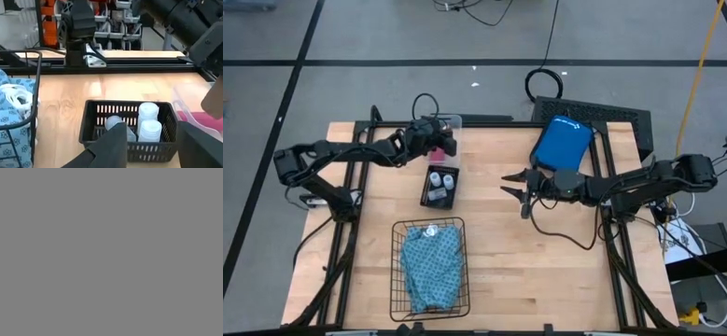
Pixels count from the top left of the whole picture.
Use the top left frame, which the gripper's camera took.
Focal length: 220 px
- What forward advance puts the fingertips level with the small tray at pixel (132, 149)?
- Roughly 177 mm.
